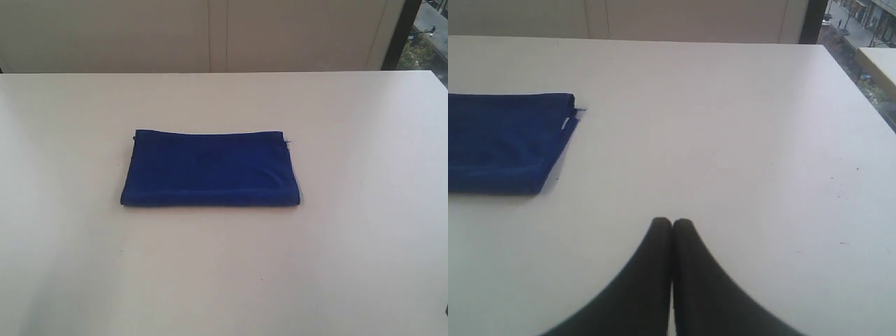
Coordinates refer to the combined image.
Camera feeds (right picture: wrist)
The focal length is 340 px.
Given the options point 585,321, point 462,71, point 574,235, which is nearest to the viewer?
point 585,321

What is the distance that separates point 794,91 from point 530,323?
455 mm

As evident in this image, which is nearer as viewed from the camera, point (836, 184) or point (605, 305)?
point (605, 305)

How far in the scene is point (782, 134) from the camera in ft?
1.425

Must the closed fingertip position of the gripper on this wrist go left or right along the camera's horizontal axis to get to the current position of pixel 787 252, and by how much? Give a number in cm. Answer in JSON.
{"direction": "right", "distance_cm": 10.0}

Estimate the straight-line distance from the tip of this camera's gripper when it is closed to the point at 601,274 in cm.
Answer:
17.9

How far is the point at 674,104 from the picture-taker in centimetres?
49.4

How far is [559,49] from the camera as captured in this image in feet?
2.123

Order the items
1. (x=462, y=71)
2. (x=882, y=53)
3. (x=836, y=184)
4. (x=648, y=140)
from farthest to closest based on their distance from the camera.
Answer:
(x=882, y=53), (x=462, y=71), (x=648, y=140), (x=836, y=184)

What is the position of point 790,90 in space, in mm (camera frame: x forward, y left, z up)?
(529, -183, 96)

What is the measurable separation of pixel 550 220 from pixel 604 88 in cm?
26.5

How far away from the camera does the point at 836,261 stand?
0.945ft

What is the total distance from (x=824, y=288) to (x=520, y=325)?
0.226 m

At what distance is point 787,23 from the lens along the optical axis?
0.918 metres

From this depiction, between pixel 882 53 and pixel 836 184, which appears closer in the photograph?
pixel 836 184

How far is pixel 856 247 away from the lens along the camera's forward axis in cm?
29.9

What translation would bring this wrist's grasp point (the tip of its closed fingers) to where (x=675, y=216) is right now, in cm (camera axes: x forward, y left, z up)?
(20.6, -0.4, -2.8)

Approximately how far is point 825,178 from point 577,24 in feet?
2.533

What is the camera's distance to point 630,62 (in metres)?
0.606

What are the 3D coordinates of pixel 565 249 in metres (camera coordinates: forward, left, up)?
(0.296, 0.090, -0.082)

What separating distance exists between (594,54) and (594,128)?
245 millimetres

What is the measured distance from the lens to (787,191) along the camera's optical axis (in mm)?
353

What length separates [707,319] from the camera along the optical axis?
6.4 cm

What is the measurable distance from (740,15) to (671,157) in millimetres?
650

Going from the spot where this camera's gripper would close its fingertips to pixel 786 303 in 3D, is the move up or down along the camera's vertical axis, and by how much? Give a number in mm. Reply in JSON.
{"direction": "down", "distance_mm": 79}

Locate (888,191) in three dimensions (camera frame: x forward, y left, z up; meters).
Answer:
(0.354, -0.221, -0.038)
